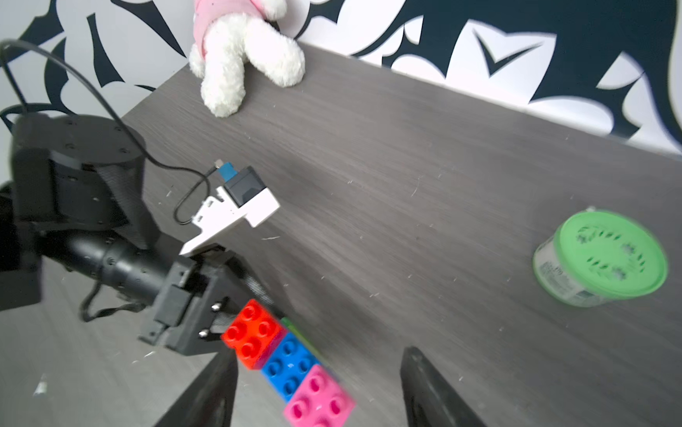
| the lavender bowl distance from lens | Not in this picture. |
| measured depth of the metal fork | No metal fork in view. |
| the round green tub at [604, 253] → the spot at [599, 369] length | 9.0 cm. |
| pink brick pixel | [318, 403] |
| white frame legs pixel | No white frame legs in this image. |
